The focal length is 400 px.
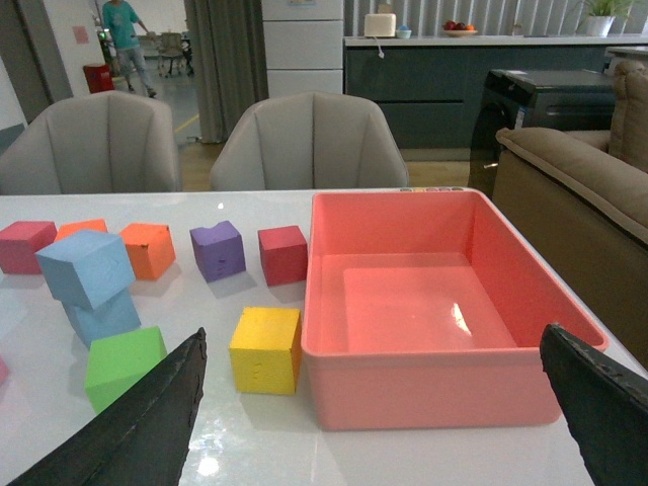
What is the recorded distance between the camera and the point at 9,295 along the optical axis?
56.3 cm

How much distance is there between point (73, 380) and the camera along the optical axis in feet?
1.410

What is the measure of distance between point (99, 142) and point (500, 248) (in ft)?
3.283

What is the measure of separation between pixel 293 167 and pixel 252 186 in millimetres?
118

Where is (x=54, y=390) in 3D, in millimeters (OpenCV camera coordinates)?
(-283, 149, 418)

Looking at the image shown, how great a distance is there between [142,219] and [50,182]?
479 mm

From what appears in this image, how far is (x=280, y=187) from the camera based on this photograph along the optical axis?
1041 mm

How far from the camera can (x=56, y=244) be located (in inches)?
16.63

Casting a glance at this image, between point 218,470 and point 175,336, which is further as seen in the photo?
point 175,336

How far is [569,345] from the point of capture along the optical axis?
0.088 m

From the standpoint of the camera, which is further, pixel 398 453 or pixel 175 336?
pixel 175 336

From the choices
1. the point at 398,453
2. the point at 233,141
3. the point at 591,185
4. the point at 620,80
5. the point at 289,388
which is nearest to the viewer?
the point at 398,453

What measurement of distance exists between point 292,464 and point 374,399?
0.091 m

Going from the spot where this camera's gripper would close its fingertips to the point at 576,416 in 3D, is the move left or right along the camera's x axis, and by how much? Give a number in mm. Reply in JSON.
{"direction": "right", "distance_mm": 47}

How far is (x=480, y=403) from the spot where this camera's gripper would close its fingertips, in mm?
301

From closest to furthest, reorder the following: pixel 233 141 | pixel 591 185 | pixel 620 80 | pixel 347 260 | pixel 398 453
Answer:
1. pixel 398 453
2. pixel 347 260
3. pixel 233 141
4. pixel 591 185
5. pixel 620 80

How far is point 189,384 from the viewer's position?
3.49 inches

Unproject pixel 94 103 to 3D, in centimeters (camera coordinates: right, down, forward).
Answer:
(-58.2, -36.5, 101.2)

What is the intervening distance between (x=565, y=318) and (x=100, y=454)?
0.403m

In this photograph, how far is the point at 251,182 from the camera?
98.6cm

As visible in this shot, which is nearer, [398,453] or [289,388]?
[398,453]

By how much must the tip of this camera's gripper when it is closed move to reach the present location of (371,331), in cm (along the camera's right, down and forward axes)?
(4.8, 7.8, 38.6)

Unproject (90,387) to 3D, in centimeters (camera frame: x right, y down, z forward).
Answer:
(-19.9, 11.8, 33.9)

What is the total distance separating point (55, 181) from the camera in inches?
41.87

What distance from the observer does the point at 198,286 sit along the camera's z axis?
0.578 metres

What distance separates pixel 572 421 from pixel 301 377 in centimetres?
36.1

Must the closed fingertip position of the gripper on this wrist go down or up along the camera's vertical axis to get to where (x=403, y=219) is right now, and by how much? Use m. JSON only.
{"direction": "up", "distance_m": 0.065}
